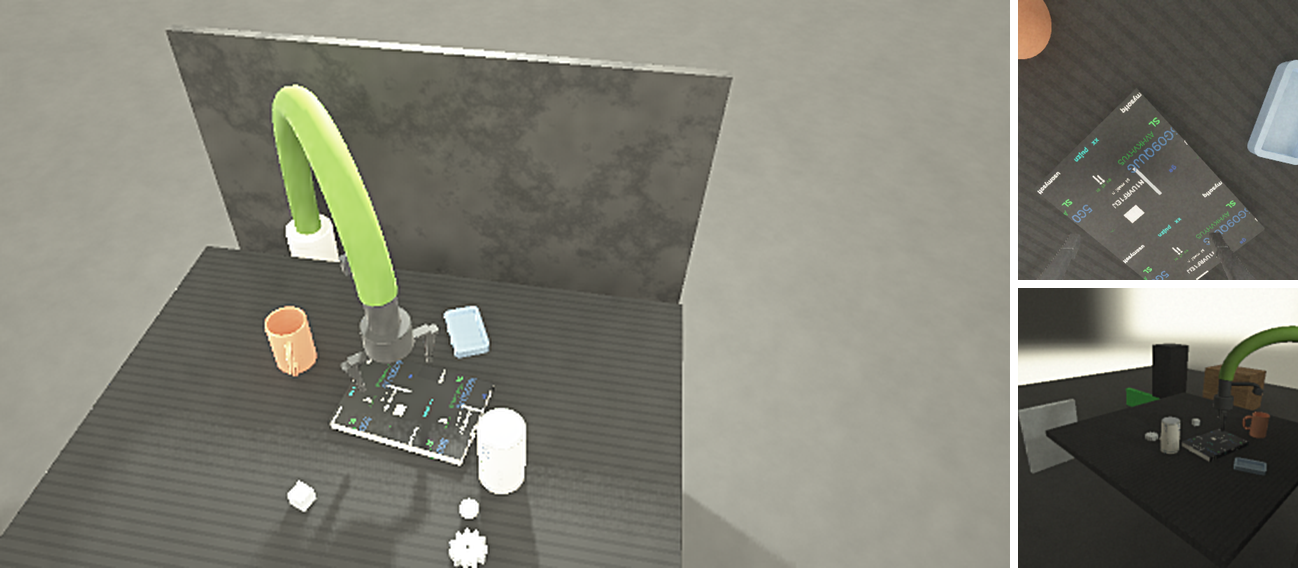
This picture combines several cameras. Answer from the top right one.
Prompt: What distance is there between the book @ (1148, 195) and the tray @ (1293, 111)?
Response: roughly 0.181 metres

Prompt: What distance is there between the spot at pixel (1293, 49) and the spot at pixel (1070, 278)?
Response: roughly 0.373 metres

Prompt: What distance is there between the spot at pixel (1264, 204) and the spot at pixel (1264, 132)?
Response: roughly 0.098 metres

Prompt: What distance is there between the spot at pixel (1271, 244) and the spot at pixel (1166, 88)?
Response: roughly 0.245 metres

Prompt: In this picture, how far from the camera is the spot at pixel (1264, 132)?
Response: roughly 0.208 metres

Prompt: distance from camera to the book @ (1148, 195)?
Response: roughly 0.206 metres

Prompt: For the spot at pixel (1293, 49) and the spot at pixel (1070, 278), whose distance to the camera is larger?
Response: the spot at pixel (1070, 278)

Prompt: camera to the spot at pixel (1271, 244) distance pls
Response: roughly 0.263 metres

